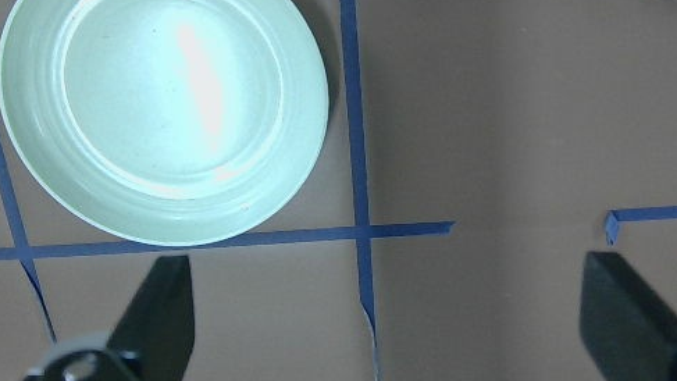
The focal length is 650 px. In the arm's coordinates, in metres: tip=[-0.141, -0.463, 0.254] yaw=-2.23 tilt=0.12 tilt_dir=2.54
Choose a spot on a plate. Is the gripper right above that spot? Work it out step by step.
Plate: at (163, 89)
Going straight down, the gripper lands at: (363, 42)
Offset right in the picture ≈ -0.124 m
Offset up in the picture ≈ -0.026 m
Picture right, in the arm's axes = (cos(yaw), sin(yaw)) = (cos(-2.23), sin(-2.23)) = (-0.612, -0.790)
Picture up, in the arm's axes = (-sin(yaw), cos(yaw)) = (0.790, -0.612)
Move = offset right × picture right + offset up × picture up = -0.124 × (-0.612, -0.790) + (-0.026) × (0.790, -0.612) = (0.055, 0.114) m
New position = tip + move = (-0.141, -0.463) + (0.055, 0.114) = (-0.086, -0.349) m
Distance to move = √(0.055² + 0.114²) = 0.127 m
Lined up (within 0.02 m)? 0.127 ≥ 0.02, so no
